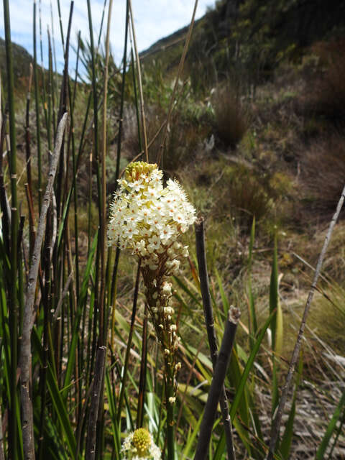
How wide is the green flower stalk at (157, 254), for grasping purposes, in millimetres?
56 mm

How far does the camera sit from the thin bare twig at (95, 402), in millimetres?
238 mm

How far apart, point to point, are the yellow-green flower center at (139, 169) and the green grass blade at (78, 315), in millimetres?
186 mm

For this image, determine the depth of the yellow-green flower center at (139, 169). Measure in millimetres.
275 mm

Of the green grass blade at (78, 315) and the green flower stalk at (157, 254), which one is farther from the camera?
the green grass blade

